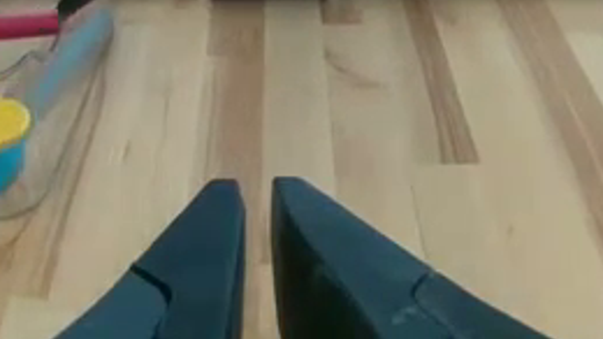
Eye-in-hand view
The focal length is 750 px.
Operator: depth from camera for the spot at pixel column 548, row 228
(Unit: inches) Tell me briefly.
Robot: Around 17.3 inches.
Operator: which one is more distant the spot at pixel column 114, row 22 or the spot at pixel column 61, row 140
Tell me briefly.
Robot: Looks like the spot at pixel column 114, row 22.
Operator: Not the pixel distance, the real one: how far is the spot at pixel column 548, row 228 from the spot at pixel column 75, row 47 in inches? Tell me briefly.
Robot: ~13.6 inches
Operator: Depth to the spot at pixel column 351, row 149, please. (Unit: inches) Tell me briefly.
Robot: About 19.0 inches from the camera.
